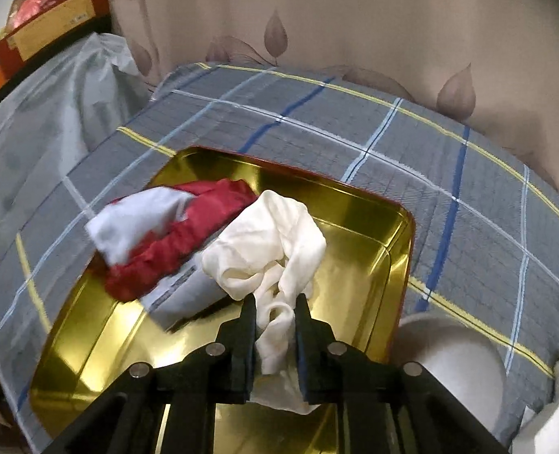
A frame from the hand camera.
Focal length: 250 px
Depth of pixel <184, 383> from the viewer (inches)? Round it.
2 inches
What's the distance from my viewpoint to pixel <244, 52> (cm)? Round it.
38 centimeters
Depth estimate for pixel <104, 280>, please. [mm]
135 millimeters
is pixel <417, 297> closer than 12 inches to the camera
Yes
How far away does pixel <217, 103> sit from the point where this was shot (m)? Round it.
0.30 meters
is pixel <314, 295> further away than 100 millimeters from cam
Yes
